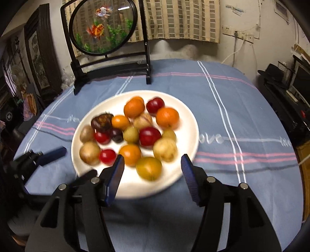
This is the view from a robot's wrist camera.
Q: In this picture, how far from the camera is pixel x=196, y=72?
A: From where the picture was taken, pixel x=196, y=72 is about 40.9 cm away.
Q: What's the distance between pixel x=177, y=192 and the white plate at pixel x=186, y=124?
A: Straight-line distance, pixel x=177, y=192 to the white plate at pixel x=186, y=124: 12.8 cm.
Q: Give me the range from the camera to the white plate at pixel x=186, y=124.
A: Looking through the camera, the white plate at pixel x=186, y=124 is about 22.9 cm away.
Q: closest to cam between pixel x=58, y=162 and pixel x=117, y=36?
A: Checking pixel x=58, y=162 against pixel x=117, y=36, the one with less depth is pixel x=58, y=162.
